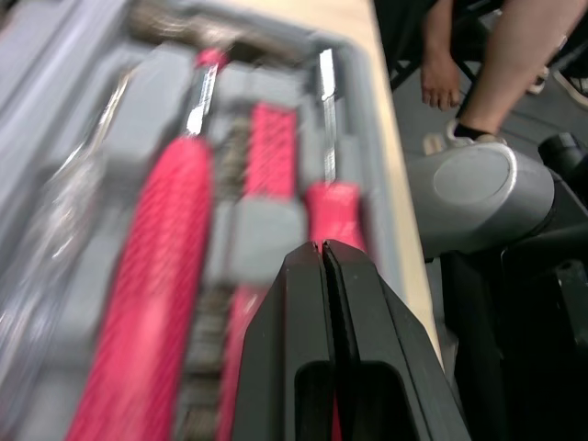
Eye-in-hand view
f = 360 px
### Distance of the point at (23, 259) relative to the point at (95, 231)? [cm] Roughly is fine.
2cm

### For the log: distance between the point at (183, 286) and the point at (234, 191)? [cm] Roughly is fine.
4cm

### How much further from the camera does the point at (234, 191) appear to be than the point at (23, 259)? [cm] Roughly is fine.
3cm

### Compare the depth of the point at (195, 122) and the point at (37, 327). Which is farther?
the point at (195, 122)

